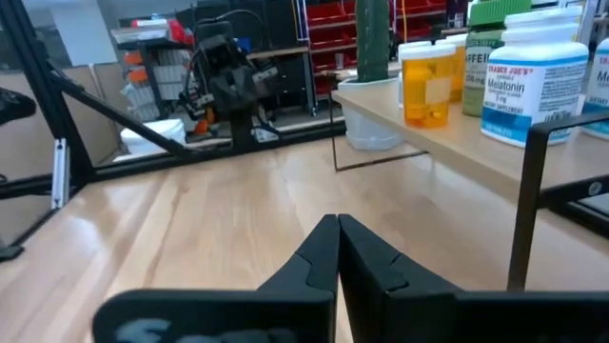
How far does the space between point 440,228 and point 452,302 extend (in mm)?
378

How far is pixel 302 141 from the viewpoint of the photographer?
0.76 meters

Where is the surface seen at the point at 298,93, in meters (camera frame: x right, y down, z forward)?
(-0.108, -1.186, 4.562)

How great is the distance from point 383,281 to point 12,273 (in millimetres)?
538

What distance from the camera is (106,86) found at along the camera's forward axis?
3450 millimetres

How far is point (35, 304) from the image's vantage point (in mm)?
344

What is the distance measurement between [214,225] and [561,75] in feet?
1.37

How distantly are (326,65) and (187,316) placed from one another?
15.738 ft

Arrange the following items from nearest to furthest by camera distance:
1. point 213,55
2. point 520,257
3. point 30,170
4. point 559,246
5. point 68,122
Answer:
point 520,257, point 559,246, point 213,55, point 68,122, point 30,170

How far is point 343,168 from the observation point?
581 millimetres

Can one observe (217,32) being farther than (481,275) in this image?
Yes

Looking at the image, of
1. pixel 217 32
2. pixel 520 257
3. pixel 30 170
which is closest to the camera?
pixel 520 257

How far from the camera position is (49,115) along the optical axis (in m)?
0.61

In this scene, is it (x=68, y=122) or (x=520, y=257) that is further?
(x=68, y=122)

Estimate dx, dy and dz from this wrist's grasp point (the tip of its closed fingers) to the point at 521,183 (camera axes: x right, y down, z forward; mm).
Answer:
(101, -14, 48)

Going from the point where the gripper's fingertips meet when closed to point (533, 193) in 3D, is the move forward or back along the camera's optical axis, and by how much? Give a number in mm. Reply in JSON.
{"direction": "forward", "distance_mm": 45}

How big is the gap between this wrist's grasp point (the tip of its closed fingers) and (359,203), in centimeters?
35.9

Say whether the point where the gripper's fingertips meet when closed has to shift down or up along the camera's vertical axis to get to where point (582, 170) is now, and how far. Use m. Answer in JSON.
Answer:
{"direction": "up", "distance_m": 0.021}

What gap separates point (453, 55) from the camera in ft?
0.82

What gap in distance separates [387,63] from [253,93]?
281mm

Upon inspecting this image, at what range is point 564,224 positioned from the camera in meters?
0.36

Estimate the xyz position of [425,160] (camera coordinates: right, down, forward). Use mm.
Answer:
(224, -25, 573)

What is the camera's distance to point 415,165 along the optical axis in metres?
0.56

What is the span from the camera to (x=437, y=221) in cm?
39.3

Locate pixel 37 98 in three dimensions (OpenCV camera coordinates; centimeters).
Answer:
(-52.5, -14.8, 59.8)

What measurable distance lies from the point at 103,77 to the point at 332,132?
3676 millimetres

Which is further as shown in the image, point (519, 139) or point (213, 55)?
point (213, 55)
